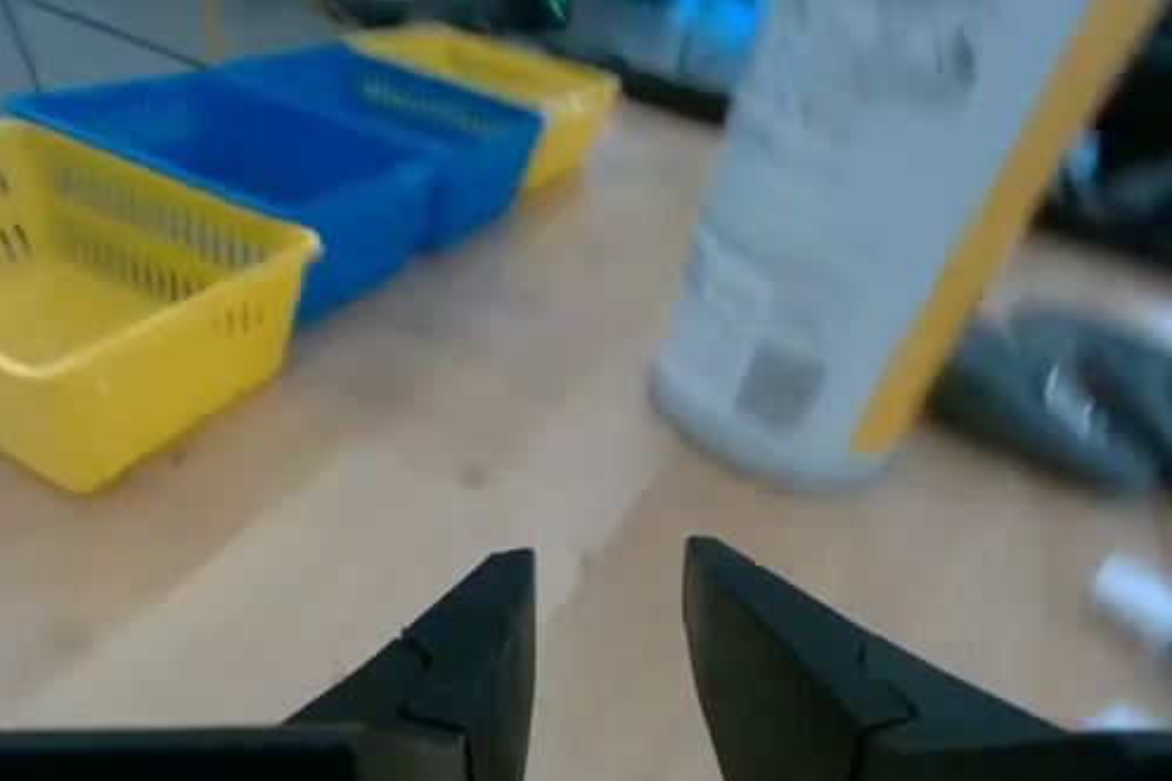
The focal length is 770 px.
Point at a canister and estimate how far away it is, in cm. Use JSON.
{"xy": [884, 235], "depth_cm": 23.2}
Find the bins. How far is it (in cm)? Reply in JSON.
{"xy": [53, 297], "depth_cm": 31.3}
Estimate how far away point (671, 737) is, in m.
0.201
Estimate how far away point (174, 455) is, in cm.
25.2
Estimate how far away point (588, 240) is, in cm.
44.6
